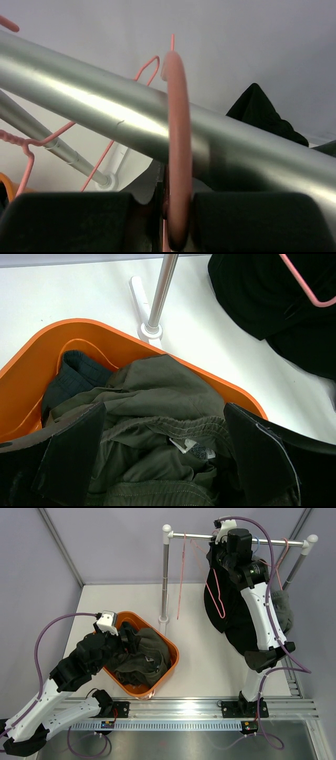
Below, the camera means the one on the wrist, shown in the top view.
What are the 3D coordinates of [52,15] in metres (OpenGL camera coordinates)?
(-0.282, 0.269, -0.487)

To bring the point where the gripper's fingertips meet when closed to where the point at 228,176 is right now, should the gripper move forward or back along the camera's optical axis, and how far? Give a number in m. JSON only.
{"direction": "back", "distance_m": 0.063}

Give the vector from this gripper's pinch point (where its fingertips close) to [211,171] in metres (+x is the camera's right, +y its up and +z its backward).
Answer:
(0.019, 0.001, 0.063)

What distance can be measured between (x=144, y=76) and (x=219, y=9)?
297 millimetres

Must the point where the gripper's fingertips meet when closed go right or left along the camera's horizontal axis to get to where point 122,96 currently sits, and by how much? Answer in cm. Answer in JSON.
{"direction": "left", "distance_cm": 1.9}

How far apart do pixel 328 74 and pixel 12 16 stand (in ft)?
2.511

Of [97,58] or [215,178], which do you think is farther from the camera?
[97,58]

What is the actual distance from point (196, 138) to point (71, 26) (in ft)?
1.799

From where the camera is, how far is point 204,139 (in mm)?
87

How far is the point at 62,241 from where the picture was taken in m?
0.029

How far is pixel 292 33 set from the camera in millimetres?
353

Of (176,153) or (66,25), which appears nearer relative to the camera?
(176,153)

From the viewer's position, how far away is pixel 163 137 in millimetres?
88

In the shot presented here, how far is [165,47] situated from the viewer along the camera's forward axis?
1.557 feet

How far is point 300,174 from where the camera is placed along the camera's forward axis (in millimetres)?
81

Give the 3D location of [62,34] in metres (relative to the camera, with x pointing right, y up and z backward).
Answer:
(-0.284, 0.248, -0.538)

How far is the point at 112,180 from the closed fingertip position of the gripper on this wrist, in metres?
0.433

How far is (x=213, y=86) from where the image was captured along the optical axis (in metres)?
0.546

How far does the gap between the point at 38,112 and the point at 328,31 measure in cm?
76.4

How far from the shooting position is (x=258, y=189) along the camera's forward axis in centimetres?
8.5

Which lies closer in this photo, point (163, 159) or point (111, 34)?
point (163, 159)

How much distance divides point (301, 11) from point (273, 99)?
23.6 cm

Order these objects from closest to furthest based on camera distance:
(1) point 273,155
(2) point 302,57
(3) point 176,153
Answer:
(3) point 176,153
(1) point 273,155
(2) point 302,57

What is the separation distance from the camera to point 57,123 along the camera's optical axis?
63.9 centimetres

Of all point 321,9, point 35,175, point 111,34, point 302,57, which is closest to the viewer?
point 321,9

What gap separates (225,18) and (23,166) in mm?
642

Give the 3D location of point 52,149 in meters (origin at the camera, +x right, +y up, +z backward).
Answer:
(-0.157, -0.029, -0.271)
